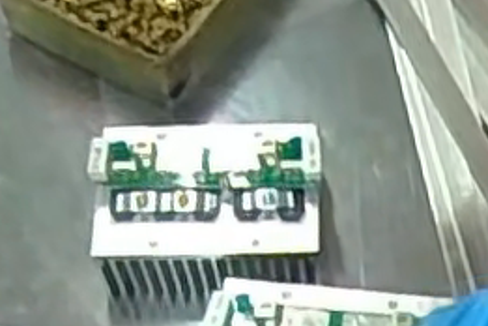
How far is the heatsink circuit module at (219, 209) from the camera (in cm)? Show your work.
Edge pixels: (92, 219), (322, 219)
Physical size ≈ 12.3 cm
Apparent size = 322 − 92 = 230 px
Focal length ≈ 1100 px
Distance from the camera = focal length × physical size / apparent size = 1100 × 12.3 / 230 = 58.8 cm
